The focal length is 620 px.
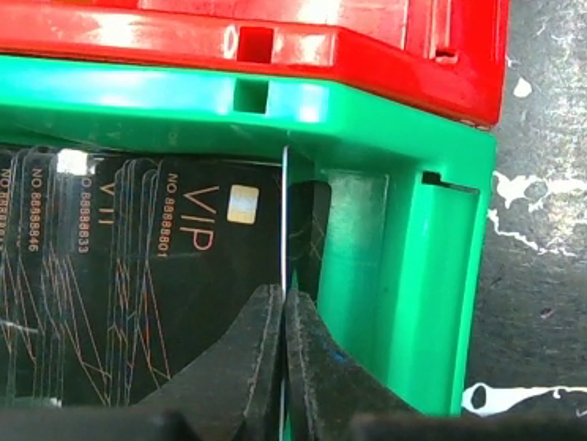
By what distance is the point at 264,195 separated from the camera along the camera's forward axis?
18.1cm

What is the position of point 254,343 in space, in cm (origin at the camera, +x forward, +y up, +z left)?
(10.4, -2.1, 0.6)

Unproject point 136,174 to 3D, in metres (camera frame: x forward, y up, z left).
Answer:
(0.182, 0.013, 0.046)

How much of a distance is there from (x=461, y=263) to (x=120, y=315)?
99 mm

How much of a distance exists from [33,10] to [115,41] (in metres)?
0.019

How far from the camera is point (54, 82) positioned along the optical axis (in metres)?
0.129

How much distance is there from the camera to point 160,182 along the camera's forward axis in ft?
0.598

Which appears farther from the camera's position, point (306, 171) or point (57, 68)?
point (306, 171)

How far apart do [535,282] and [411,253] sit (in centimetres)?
6.0

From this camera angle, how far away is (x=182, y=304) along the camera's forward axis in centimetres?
18.3

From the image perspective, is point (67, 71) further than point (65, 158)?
No

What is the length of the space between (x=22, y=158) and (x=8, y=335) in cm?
5.4

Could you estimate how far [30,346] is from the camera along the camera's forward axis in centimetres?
18.6

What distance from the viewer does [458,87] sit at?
0.488 feet

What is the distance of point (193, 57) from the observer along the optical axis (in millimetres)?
124

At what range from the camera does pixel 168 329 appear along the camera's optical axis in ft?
0.601

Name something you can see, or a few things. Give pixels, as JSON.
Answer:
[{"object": "thin card", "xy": [284, 223]}]
